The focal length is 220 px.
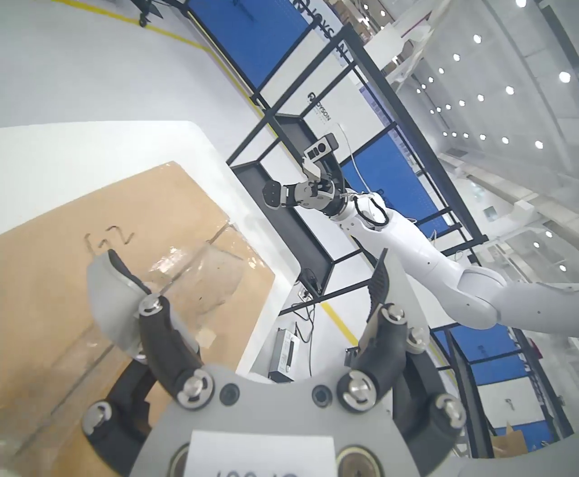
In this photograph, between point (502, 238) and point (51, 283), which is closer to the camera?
point (51, 283)

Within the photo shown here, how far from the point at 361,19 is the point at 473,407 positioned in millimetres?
5210

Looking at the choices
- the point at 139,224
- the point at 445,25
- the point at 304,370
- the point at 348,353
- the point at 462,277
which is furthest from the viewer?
the point at 445,25

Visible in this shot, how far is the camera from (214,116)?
6.595 ft

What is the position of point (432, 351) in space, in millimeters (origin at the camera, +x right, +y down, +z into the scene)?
(2477, 1733, 3301)

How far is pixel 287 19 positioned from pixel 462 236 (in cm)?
333.9

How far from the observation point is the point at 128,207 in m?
0.22

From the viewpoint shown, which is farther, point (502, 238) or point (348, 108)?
point (502, 238)

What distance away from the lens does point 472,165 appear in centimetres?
446.4

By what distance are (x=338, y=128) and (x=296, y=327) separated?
7.955ft

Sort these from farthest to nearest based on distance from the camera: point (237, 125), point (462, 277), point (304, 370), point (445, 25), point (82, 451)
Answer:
point (445, 25)
point (237, 125)
point (304, 370)
point (462, 277)
point (82, 451)

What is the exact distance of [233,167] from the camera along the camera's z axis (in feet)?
3.36

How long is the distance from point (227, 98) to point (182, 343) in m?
2.89

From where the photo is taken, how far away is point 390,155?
8.408 feet

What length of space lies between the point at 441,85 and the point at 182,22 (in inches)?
192.71

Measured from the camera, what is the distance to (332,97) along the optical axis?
2.52m

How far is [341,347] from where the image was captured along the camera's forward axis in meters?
1.69

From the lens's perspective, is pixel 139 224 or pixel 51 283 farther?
pixel 139 224

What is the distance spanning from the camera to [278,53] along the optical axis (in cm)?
252.5

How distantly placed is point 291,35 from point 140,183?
319.4 centimetres

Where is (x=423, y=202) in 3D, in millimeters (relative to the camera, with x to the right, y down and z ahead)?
(1822, -497, 2627)

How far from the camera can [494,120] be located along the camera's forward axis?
3825 millimetres

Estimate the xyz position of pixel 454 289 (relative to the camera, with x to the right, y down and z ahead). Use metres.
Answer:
(0.367, 0.096, 0.430)
